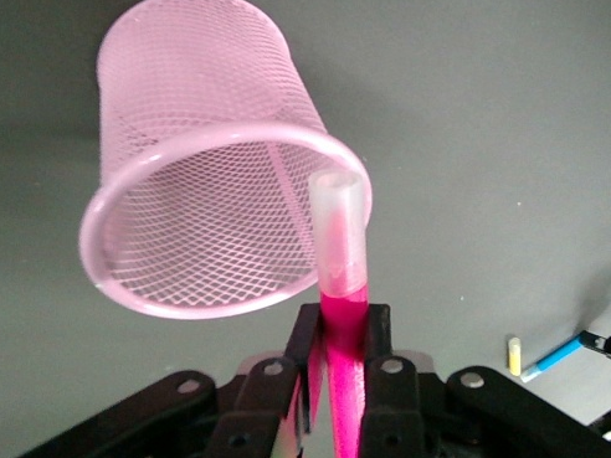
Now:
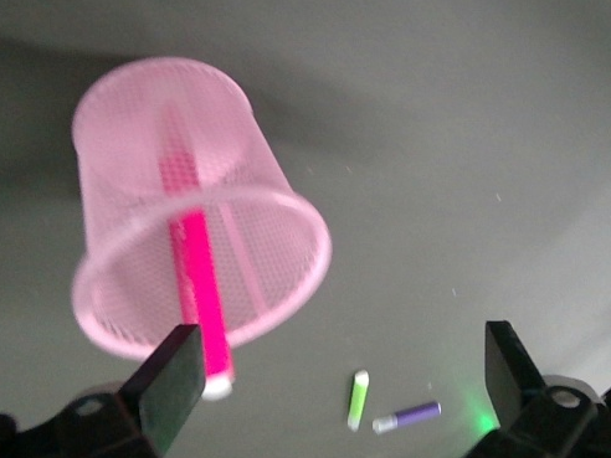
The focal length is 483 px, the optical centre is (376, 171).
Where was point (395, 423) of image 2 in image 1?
hidden
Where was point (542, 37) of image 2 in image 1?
[585, 37]
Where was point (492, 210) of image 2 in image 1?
[511, 217]
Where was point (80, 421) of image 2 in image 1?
on the gripper
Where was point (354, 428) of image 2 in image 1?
hidden
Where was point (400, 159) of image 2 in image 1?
[421, 154]
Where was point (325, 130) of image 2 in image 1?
[345, 115]
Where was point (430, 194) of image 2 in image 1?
[448, 194]
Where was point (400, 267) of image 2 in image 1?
[409, 268]
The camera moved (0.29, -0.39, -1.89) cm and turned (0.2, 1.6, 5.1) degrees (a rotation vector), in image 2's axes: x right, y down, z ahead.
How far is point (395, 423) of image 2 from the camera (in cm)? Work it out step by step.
Same point in image 1: hidden, so can't triangulate
Estimated depth ≈ 68.5 cm
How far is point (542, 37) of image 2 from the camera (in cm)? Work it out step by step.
Same point in image 1: (585, 37)
Lens distortion: small
With the camera's turn undone = (585, 37) rotated by (-0.2, -1.6, -5.1) degrees = (557, 23)
Parallax in x = 557 − 542 = 15 px
Pixels from centre = 557 − 376 = 181 px
Depth = (focal length × move right − pixels from centre × move ahead) ÷ parallax = (483 × 0.29 − 181 × (-1.89)) ÷ 15 = (140.07 − (-342.09)) ÷ 15 = 482.16 ÷ 15 = 32.1 cm
